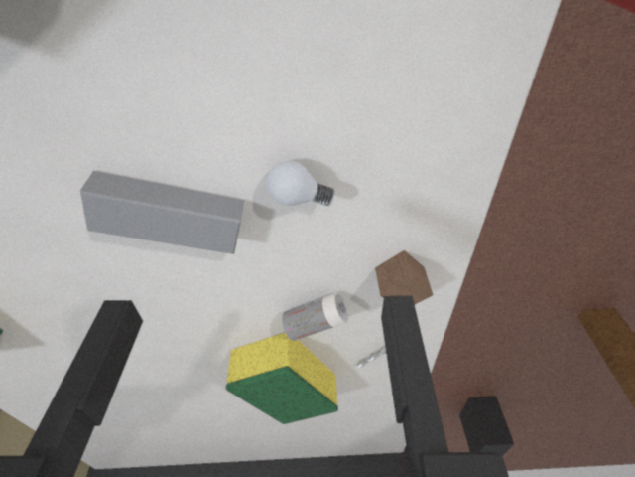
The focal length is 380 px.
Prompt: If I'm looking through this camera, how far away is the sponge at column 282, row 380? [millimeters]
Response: 334 mm

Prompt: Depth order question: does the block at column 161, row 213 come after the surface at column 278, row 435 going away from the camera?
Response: No

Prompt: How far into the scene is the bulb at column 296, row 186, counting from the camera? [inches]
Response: 8.2 in

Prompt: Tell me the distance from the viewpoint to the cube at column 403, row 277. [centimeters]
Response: 26.9 cm

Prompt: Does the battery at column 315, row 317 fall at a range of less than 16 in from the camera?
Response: Yes

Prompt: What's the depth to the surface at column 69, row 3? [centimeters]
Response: 16.6 cm

